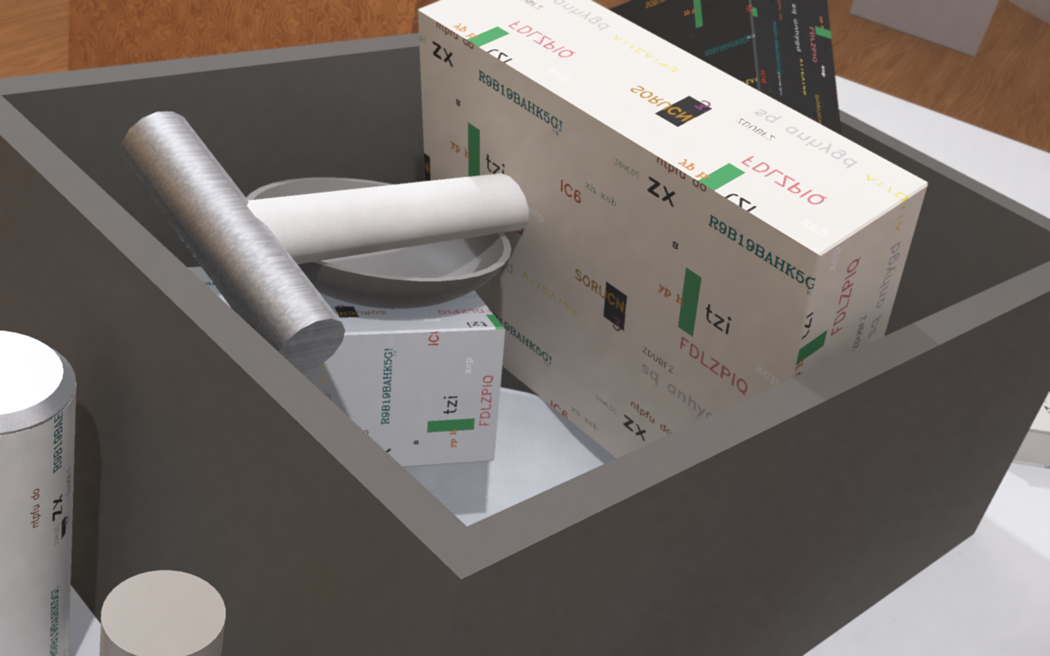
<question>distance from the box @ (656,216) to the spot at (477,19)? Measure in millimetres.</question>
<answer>122mm.</answer>
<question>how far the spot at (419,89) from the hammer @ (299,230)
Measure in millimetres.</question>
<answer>197mm.</answer>
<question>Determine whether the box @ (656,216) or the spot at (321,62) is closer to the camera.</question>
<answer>The box @ (656,216).</answer>
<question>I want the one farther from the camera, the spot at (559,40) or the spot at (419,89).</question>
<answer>The spot at (419,89).</answer>
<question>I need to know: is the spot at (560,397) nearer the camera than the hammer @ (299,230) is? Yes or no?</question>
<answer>No.</answer>
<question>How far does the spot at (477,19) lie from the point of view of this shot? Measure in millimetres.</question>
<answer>525mm.</answer>
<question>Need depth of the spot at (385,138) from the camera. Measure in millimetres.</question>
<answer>629mm.</answer>
